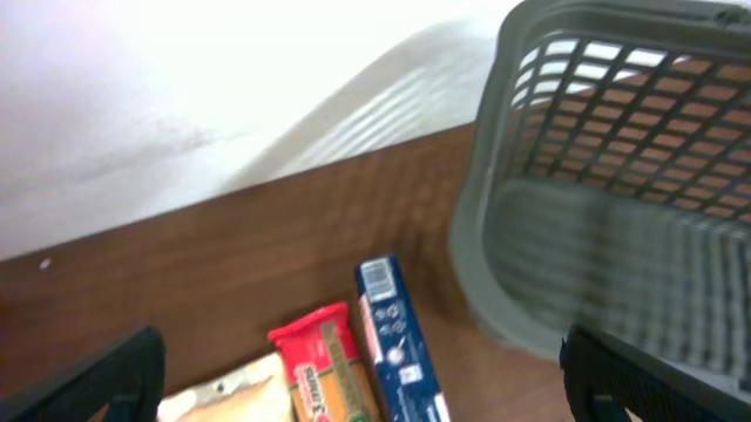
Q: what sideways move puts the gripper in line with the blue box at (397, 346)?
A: right: 0.02 meters
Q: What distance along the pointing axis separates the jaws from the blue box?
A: 0.23 meters
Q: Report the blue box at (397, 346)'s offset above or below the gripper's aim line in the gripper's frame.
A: down: 0.23 meters
